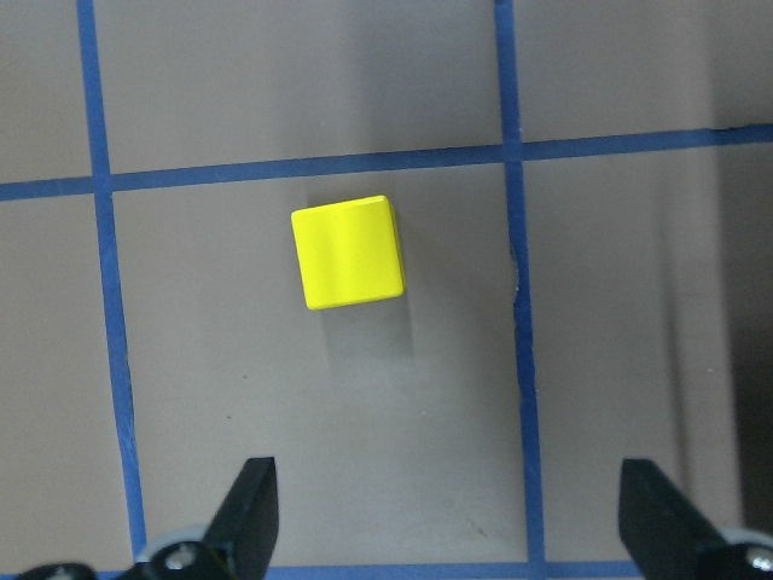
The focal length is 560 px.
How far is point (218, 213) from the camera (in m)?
0.327
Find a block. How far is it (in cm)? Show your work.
Position in the image: (347, 247)
Endpoints: (340, 202), (357, 302)
Apparent size = sqrt((357 - 340)^2 + (302 - 202)^2) = 101 px
Real size ≈ 5.0 cm
Distance from the camera = focal length * real size / apparent size = 560 * 5.0 / 101 = 27.7 cm
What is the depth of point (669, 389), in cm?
31.6
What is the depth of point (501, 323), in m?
0.320
